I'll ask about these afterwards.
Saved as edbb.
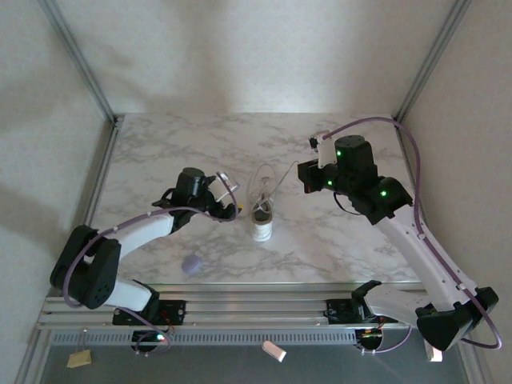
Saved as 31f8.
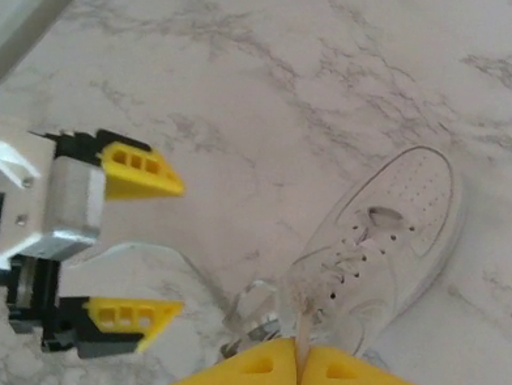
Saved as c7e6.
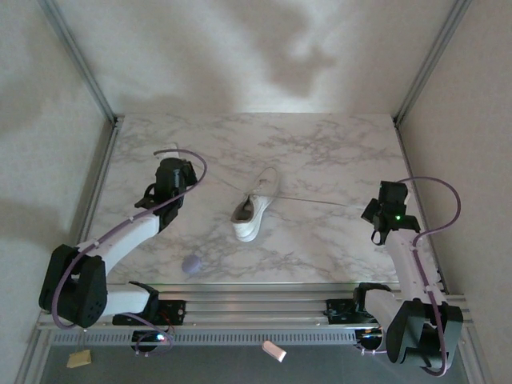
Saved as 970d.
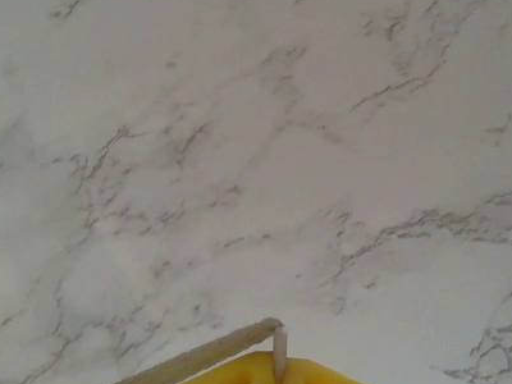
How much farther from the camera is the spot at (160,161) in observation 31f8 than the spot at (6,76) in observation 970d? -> 129 mm
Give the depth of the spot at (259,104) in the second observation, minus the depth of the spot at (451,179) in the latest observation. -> 337 mm
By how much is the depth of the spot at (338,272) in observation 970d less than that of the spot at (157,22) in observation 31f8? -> 461 mm
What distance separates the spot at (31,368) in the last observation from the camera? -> 205 mm
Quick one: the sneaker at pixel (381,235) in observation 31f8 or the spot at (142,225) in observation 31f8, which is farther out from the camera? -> The spot at (142,225) in observation 31f8
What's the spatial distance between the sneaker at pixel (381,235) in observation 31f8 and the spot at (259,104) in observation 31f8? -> 241 mm
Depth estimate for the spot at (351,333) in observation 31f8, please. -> 317 mm
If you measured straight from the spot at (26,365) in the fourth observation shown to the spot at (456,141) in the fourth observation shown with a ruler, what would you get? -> 196 mm
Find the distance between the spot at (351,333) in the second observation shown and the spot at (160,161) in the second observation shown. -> 171 mm
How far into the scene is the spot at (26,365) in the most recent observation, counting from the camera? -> 205 mm
